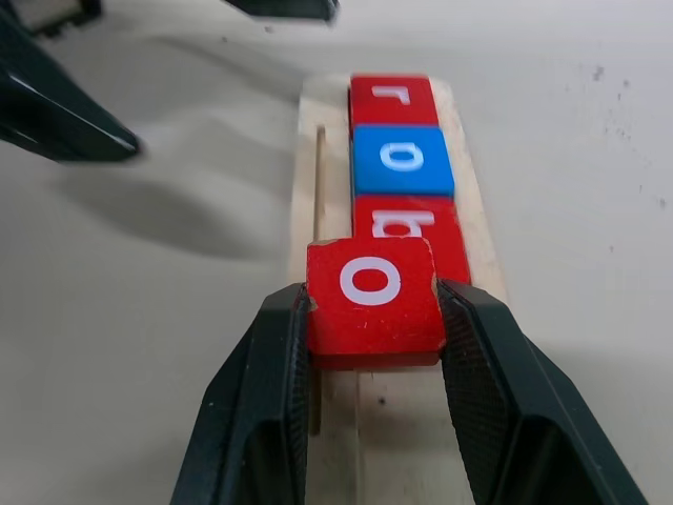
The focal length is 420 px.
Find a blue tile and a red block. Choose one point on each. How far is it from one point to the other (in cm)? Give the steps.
Blue tile: at (398, 160), depth: about 13.4 cm
Red block: at (374, 318), depth: about 8.9 cm
Gap in the image plane: about 4.6 cm
Depth gap = 13.4 - 8.9 = 4.5 cm
Distance = sqrt(gap in the image plane^2 + depth gap^2) = sqrt(4.6^2 + 4.5^2) = 6.4 cm
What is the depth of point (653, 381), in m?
0.102
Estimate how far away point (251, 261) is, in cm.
12.3
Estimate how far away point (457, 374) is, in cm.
8.0
